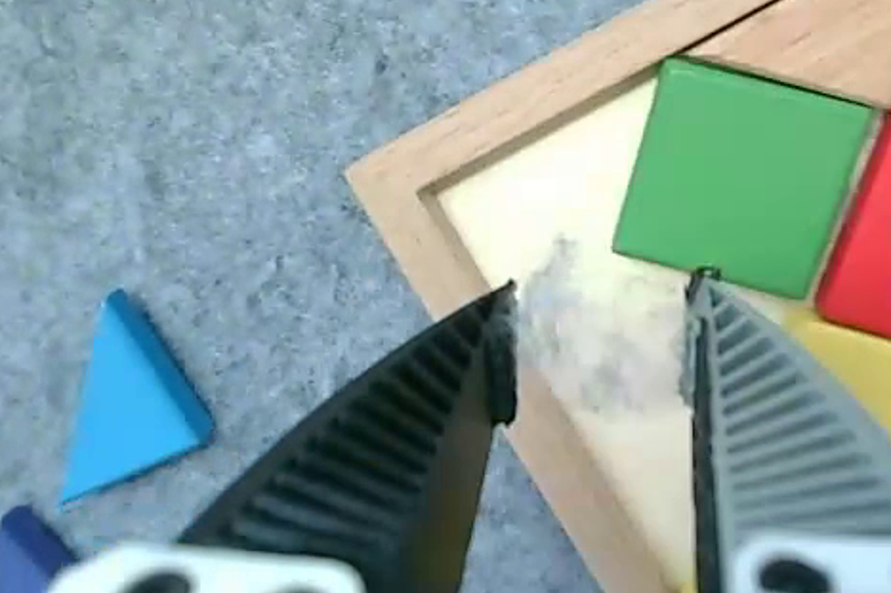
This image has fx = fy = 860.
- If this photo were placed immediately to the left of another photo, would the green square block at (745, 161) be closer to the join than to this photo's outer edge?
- yes
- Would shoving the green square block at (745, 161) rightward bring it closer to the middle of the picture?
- no
